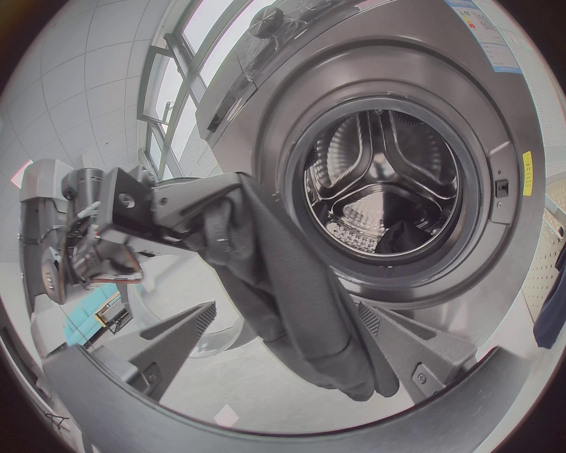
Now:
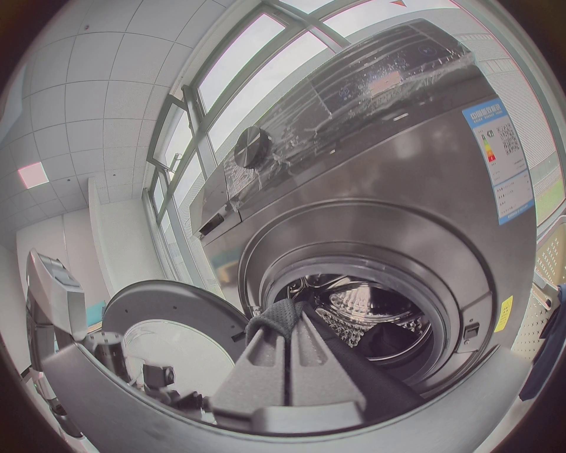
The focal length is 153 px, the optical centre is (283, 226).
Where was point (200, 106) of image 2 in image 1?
[187, 49]
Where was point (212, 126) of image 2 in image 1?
[203, 66]
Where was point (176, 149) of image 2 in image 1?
[167, 98]
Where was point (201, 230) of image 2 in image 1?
[209, 127]
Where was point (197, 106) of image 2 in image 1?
[184, 50]
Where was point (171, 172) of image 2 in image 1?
[164, 125]
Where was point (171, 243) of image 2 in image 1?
hidden
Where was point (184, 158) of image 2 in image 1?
[177, 104]
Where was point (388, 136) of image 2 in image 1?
out of view
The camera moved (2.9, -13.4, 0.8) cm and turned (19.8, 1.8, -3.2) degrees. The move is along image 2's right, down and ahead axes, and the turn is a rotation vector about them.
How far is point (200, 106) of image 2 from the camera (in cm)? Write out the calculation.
Same point in image 1: (187, 49)
Lens distortion: too large to triangulate
Depth by eye ~ 141.0 cm
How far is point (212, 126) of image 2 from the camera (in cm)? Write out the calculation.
Same point in image 1: (203, 66)
Lens distortion: too large to triangulate
Depth by eye ~ 139.9 cm
